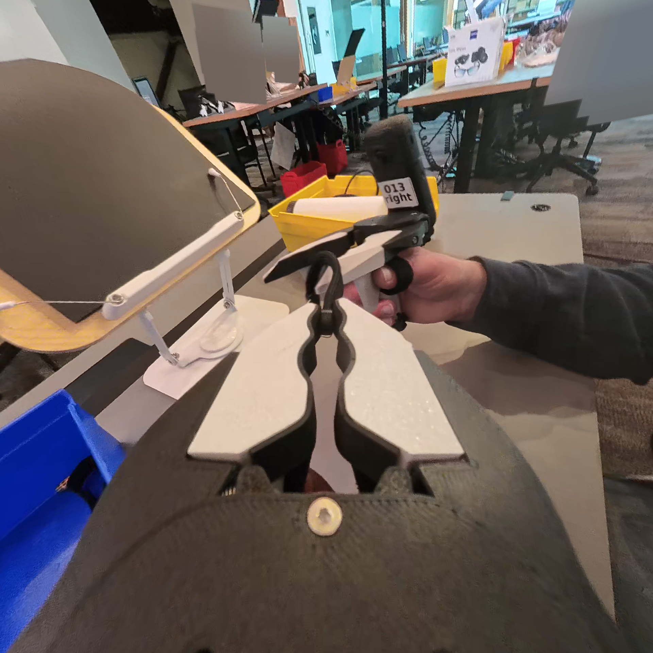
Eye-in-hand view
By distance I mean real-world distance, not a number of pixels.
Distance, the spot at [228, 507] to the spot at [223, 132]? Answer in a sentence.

A straight line from the spot at [228, 507] to the spot at [223, 132] would be 2.815 m long.

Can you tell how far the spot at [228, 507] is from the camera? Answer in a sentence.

The spot at [228, 507] sits 0.050 m from the camera.

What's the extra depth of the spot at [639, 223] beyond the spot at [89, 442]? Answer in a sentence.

The extra depth of the spot at [639, 223] over the spot at [89, 442] is 1.367 m.

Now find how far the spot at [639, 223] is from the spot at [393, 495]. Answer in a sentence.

The distance from the spot at [393, 495] to the spot at [639, 223] is 2.489 m.

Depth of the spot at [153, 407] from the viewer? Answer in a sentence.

From the lens, the spot at [153, 407] is about 0.394 m away.

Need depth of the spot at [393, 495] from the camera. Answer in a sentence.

The spot at [393, 495] lies at roughly 0.052 m from the camera.

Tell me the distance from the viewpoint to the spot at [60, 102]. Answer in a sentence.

Looking through the camera, the spot at [60, 102] is about 0.340 m away.

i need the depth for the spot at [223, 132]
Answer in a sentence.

From the viewpoint of this photo, the spot at [223, 132] is 2.217 m away.

